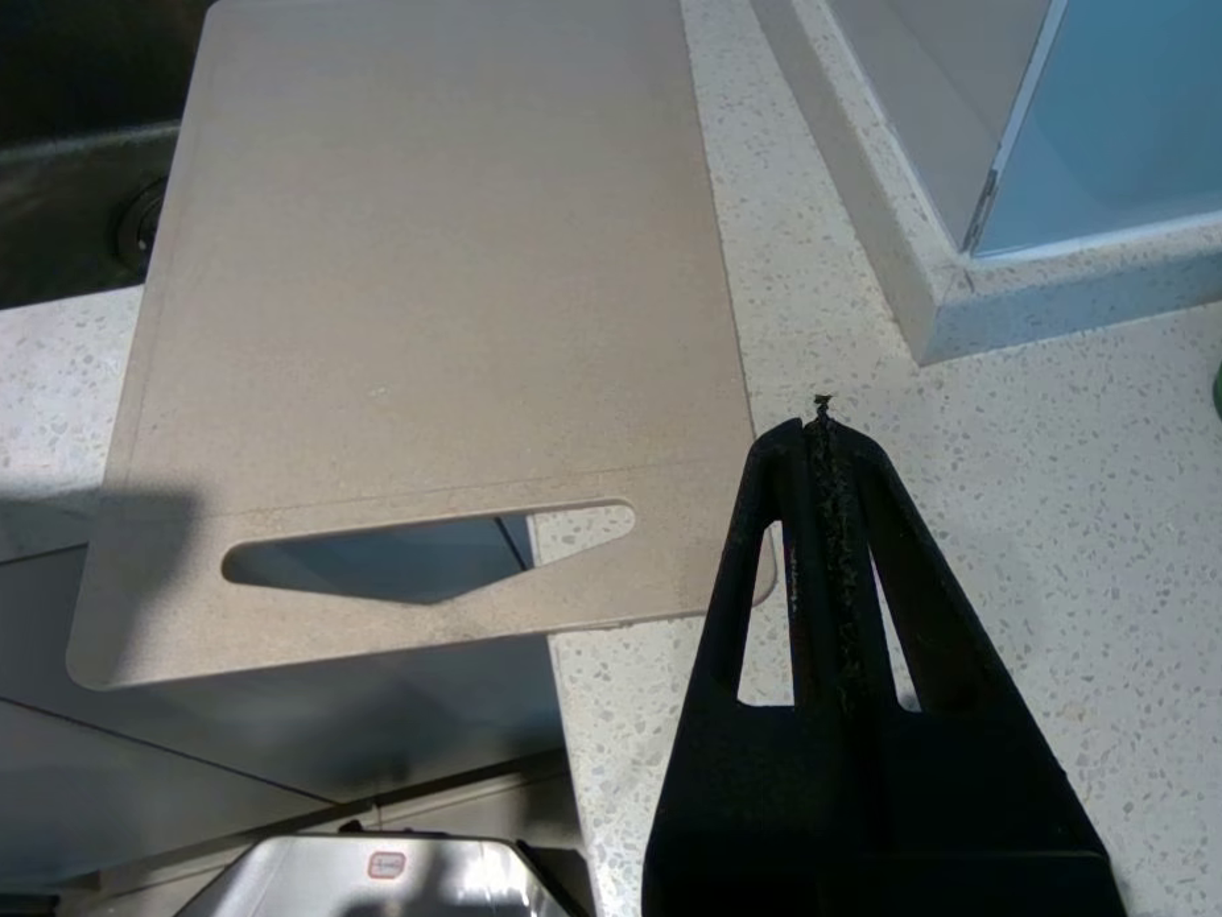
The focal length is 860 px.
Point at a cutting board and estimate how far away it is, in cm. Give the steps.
Pixel: (434, 345)
Endpoints: (133, 344), (735, 344)
Apparent size = 735 - 133 = 602 px
True size ≈ 25.2 cm
Distance from the camera = focal length × true size / apparent size = 860 × 25.2 / 602 = 36.0 cm
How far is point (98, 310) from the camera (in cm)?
36.5
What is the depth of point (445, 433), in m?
0.335
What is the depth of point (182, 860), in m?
1.026
